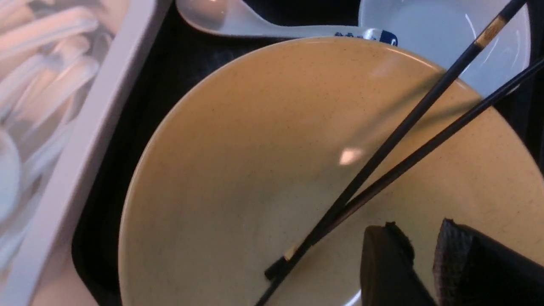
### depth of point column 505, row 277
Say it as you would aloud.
Eighty-seven millimetres

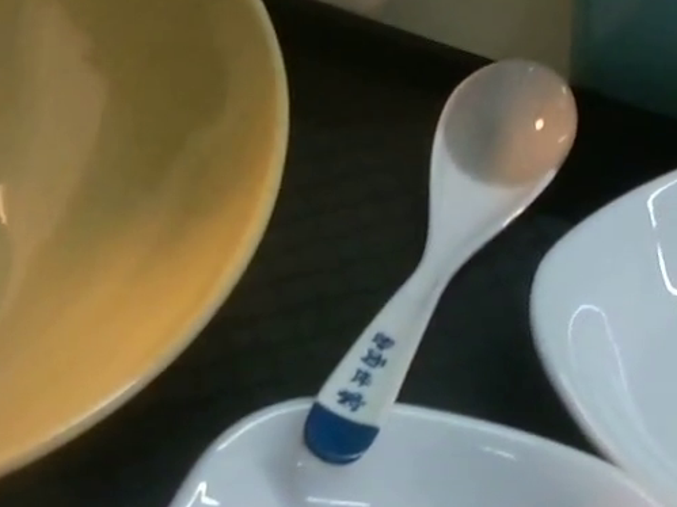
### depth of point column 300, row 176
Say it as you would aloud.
Three hundred eighty-seven millimetres

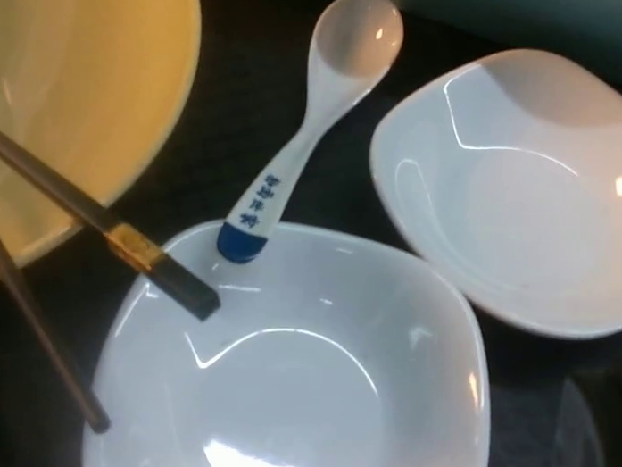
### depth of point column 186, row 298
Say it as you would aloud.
Two hundred eleven millimetres

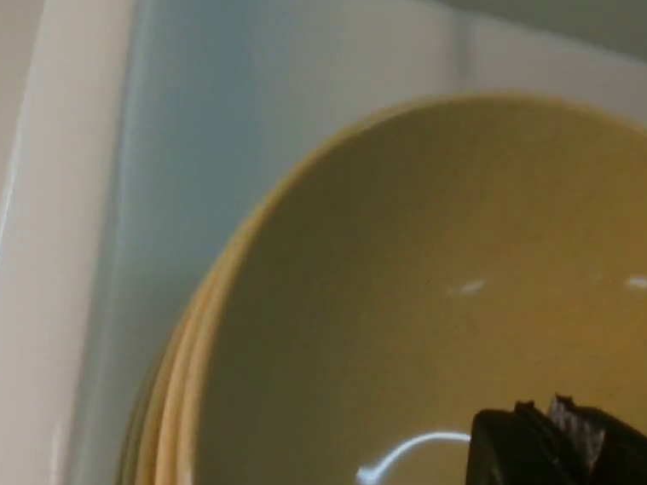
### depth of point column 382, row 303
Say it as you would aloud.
Two hundred forty-five millimetres

